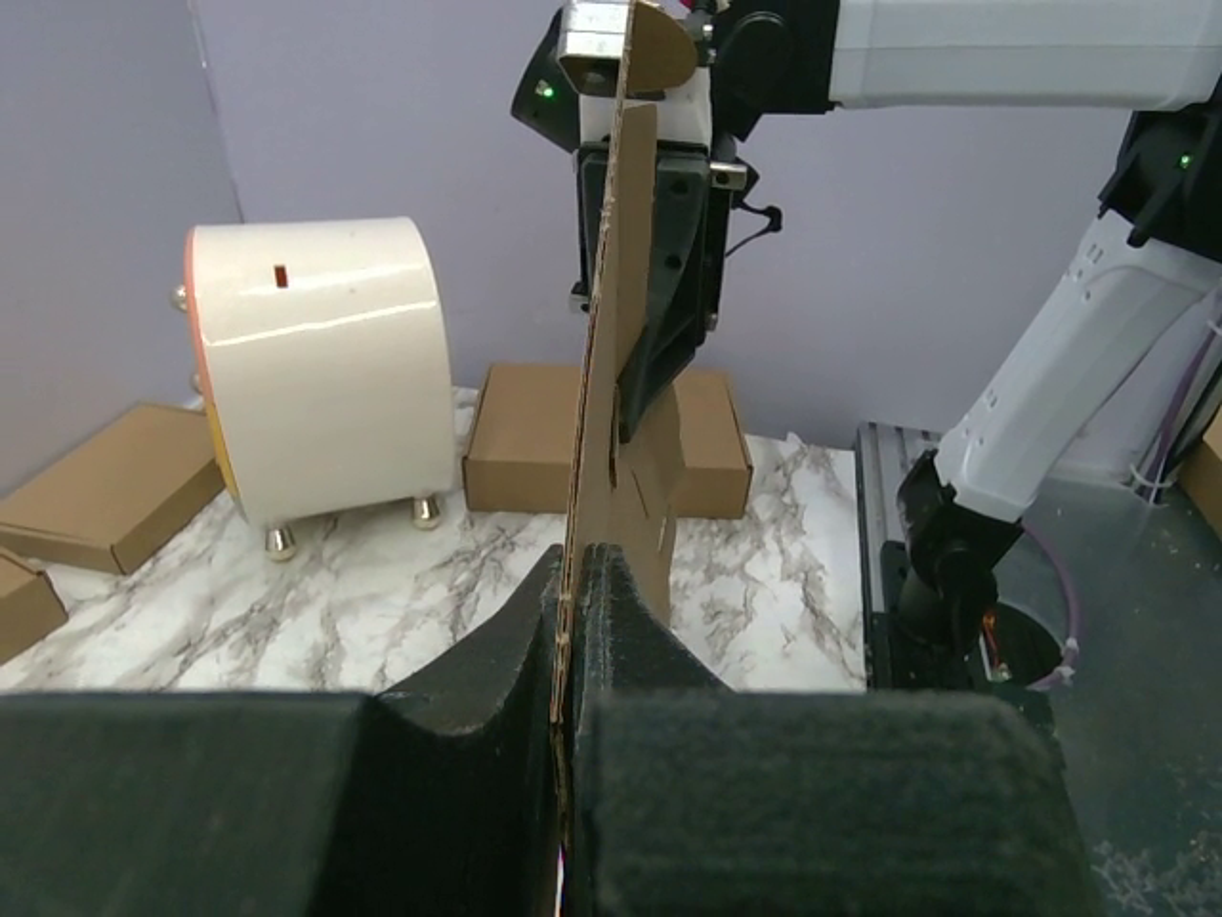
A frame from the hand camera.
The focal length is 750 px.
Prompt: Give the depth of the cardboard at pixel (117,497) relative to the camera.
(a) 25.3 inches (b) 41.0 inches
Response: a

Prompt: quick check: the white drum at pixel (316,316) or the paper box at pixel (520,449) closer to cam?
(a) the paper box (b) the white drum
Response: b

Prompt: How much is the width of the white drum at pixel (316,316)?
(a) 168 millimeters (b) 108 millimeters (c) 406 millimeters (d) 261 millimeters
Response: a

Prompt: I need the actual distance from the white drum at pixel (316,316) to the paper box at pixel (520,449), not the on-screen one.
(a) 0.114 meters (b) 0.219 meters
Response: b

